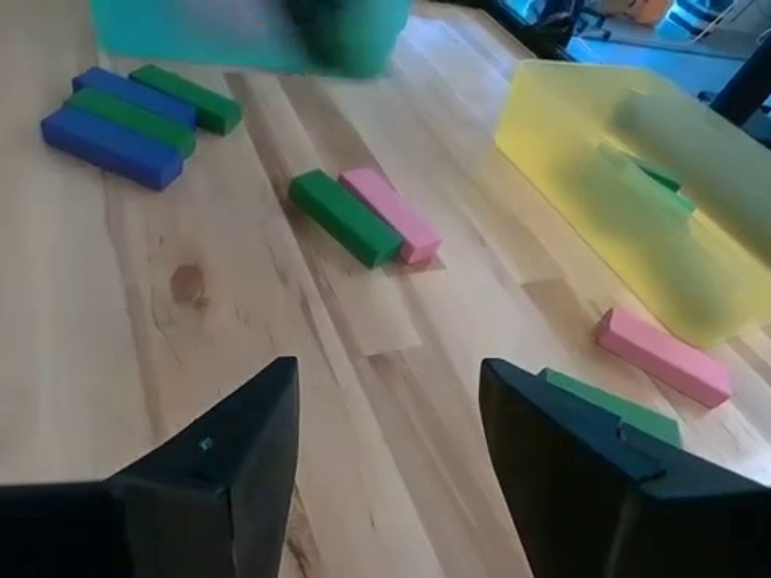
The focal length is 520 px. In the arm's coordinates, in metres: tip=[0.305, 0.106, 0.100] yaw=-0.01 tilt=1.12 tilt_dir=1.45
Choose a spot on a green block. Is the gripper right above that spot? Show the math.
Green block: pixel (320, 195)
Going straight down, the gripper lands at: (311, 547)
Gap right in the image ≈ -0.008 m
Gap up in the image ≈ 0.195 m
Image right, in the arm's axes = (cos(yaw), sin(yaw)) = (cos(-0.01), sin(-0.01)) = (1.000, -0.010)
Image up, in the arm's axes = (-sin(yaw), cos(yaw)) = (0.010, 1.000)
Move = gap right × image right + gap up × image up = -0.008 × (1.000, -0.010) + 0.195 × (0.010, 1.000) = (-0.006, 0.195) m
Target = tip + move = (0.305, 0.106) + (-0.006, 0.195) = (0.299, 0.301) m
Distance to move = √((-0.006)² + 0.195²) = 0.195 m
Lined up (within 0.02 m)? 0.195 ≥ 0.02, so no
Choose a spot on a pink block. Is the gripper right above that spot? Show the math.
Pink block: pixel (630, 337)
Going straight down, the gripper lands at: (311, 547)
Gap right in the image ≈ 0.178 m
Gap up in the image ≈ 0.124 m
Image right, in the arm's axes = (cos(yaw), sin(yaw)) = (cos(-0.01), sin(-0.01)) = (1.000, -0.010)
Image up, in the arm's axes = (-sin(yaw), cos(yaw)) = (0.010, 1.000)
Move = gap right × image right + gap up × image up = 0.178 × (1.000, -0.010) + 0.124 × (0.010, 1.000) = (0.179, 0.122) m
Target = tip + move = (0.305, 0.106) + (0.179, 0.122) = (0.484, 0.228) m
Distance to move = √(0.179² + 0.122²) = 0.217 m
Lined up (within 0.02 m)? 0.217 ≥ 0.02, so no
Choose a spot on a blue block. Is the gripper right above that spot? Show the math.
Blue block: pixel (89, 137)
Going straight down, the gripper lands at: (311, 547)
Gap right in the image ≈ -0.142 m
Gap up in the image ≈ 0.202 m
Image right, in the arm's axes = (cos(yaw), sin(yaw)) = (cos(-0.01), sin(-0.01)) = (1.000, -0.010)
Image up, in the arm's axes = (-sin(yaw), cos(yaw)) = (0.010, 1.000)
Move = gap right × image right + gap up × image up = -0.142 × (1.000, -0.010) + 0.202 × (0.010, 1.000) = (-0.140, 0.203) m
Target = tip + move = (0.305, 0.106) + (-0.140, 0.203) = (0.165, 0.309) m
Distance to move = √((-0.140)² + 0.203²) = 0.247 m
Lined up (within 0.02 m)? 0.247 ≥ 0.02, so no
